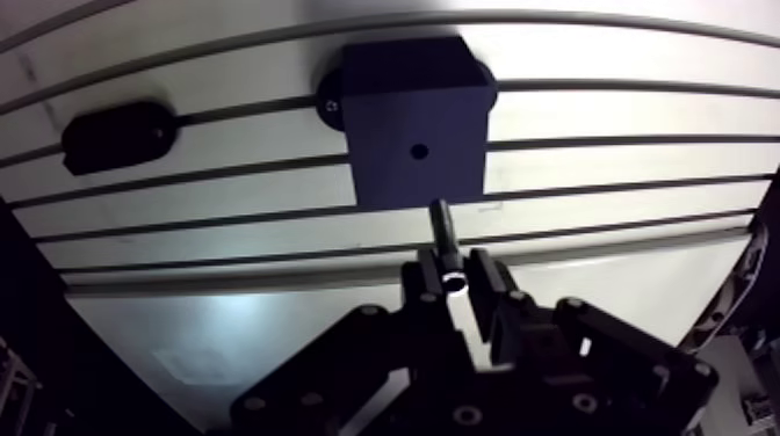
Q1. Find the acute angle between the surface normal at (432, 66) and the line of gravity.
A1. 89°

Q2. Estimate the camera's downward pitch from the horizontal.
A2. 47°

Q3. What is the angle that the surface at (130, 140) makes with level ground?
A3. 19°

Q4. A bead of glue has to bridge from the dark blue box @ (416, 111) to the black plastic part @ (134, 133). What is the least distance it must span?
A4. 12.8 cm

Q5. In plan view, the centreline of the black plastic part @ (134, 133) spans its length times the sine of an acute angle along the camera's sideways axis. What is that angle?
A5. 87°

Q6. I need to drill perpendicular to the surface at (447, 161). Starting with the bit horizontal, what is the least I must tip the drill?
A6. 88°

